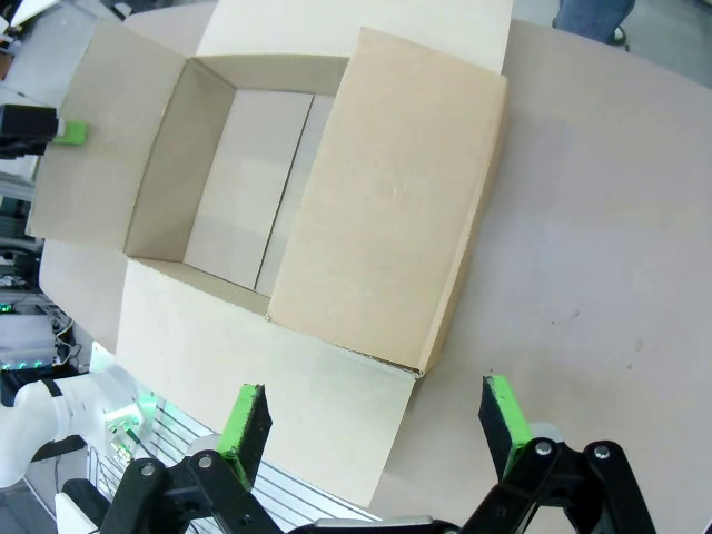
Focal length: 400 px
Report the depth value at the surface at (600, 188). [centimeters] Roughly is fine.
Roughly 34 centimeters
Estimate the real-world distance between the surface at (614, 187) and the surface at (373, 269). [centimeters] Roughly is fine.
Roughly 26 centimeters
Any idea how far the surface at (579, 348) is from the surface at (587, 176)? [centimeters] Roughly is fine.
Roughly 17 centimeters
What distance is the surface at (614, 187) from the camera at? [centimeters] Roughly is fine.
Roughly 33 centimeters
Could you estimate how far the surface at (218, 275) is from the camera? [centimeters] Roughly is fine.
Roughly 47 centimeters
From where this photo was taken, how far away is the surface at (373, 269)? [centimeters] Roughly is fine.
Roughly 28 centimeters
Taking 20 centimeters as the threshold, is the surface at (504, 328) beyond it from the camera? (Y/N)
Y
Is it more than 77 centimeters from the camera to the surface at (587, 176)? (Y/N)
N
